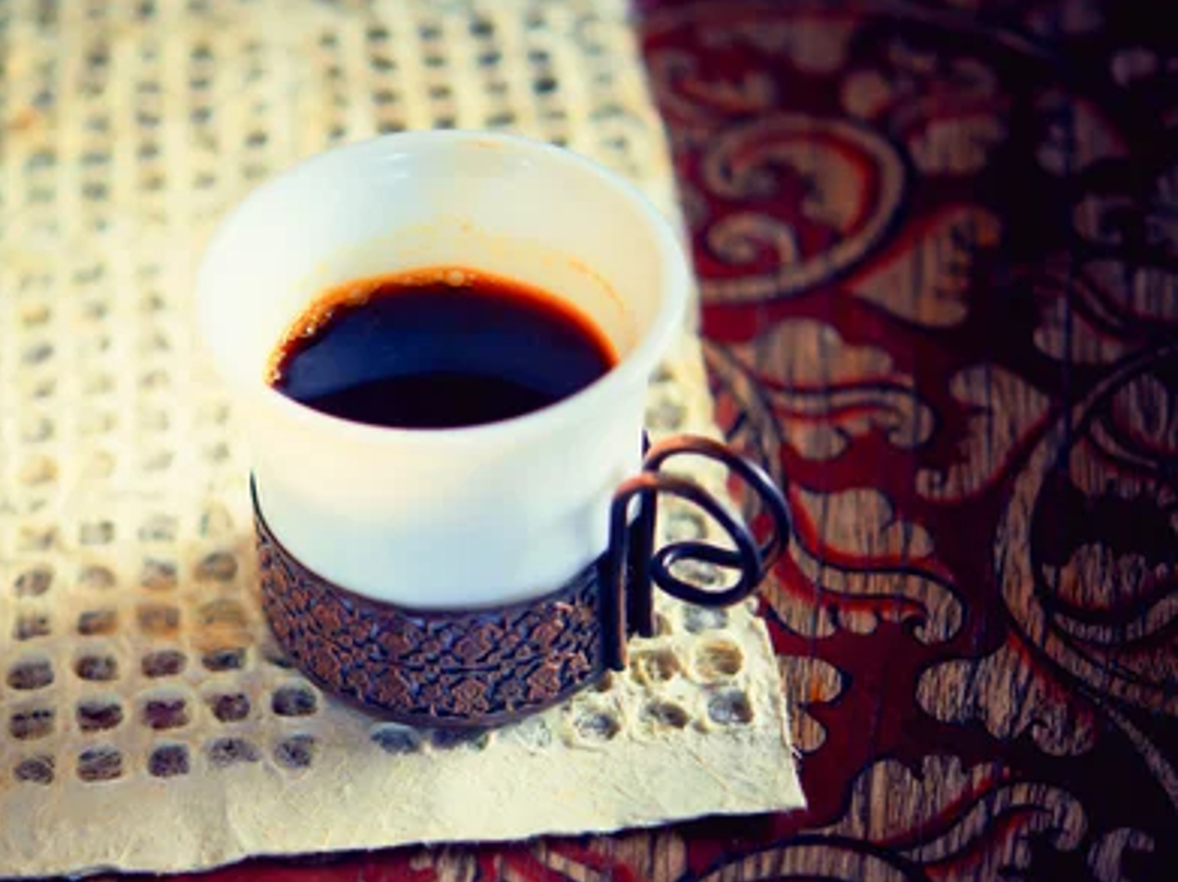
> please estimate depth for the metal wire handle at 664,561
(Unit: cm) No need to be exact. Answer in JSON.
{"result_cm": 42}
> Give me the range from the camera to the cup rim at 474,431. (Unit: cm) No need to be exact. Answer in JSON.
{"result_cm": 38}
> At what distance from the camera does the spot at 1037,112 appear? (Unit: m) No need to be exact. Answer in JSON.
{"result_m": 0.53}
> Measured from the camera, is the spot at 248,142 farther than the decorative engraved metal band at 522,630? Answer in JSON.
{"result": true}
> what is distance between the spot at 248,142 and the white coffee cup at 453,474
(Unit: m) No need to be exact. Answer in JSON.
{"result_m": 0.16}
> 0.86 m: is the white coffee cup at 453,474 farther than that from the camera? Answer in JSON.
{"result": false}
